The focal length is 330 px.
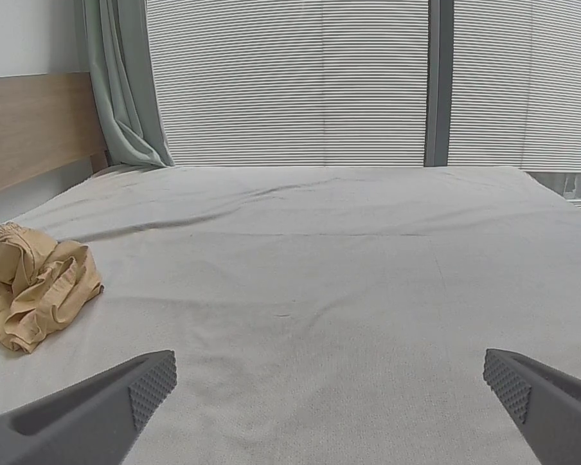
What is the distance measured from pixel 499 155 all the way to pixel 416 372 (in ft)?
4.333

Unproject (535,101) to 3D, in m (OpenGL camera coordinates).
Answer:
(1.110, 0.574, -1.193)

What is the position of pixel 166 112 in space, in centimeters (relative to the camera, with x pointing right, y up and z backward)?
(-61.4, 56.2, -150.9)

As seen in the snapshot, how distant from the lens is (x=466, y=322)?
48.1cm

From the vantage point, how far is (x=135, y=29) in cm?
125.1

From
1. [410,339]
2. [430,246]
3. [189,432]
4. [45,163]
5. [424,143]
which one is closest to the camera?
[189,432]

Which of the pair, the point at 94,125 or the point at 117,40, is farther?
the point at 94,125

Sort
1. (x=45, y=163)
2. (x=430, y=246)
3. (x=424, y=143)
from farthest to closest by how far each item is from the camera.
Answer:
(x=424, y=143) → (x=45, y=163) → (x=430, y=246)

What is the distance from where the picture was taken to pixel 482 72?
119.2 cm

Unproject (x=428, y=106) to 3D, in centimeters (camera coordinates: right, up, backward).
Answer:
(61.9, 56.1, -134.7)

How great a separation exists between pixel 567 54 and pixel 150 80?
1.943 meters

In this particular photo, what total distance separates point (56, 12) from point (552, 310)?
201.8cm

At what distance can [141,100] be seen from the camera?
140.5 centimetres

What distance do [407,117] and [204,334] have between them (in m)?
1.320

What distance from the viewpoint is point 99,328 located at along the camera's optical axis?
1.752ft

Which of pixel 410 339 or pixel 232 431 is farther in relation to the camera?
pixel 410 339

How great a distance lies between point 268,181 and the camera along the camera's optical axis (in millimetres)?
1256

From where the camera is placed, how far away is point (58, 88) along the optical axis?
3.985 ft

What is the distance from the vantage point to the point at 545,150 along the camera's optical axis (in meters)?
1.268

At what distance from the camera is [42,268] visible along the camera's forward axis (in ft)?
1.897

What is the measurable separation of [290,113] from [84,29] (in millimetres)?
1086

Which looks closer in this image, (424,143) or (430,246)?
(430,246)

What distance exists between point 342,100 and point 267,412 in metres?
1.338
